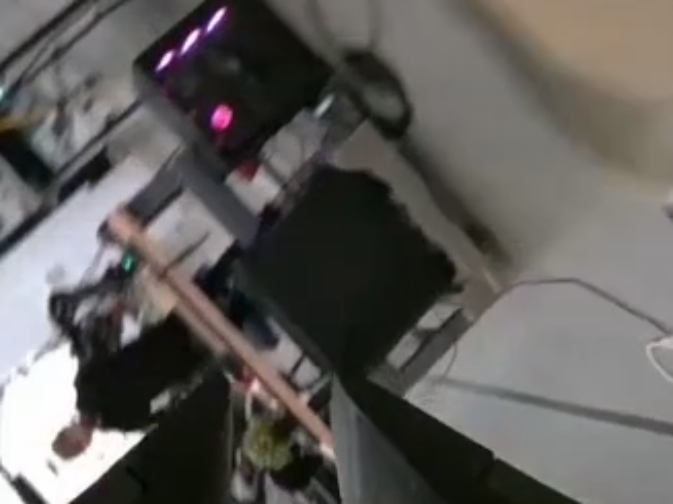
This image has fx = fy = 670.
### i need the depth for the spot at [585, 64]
Roughly 0.12m.

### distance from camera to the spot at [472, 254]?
Roughly 2.24m.

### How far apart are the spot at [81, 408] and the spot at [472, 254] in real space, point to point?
Roughly 1.93m.

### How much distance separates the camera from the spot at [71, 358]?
Roughly 3.05m.

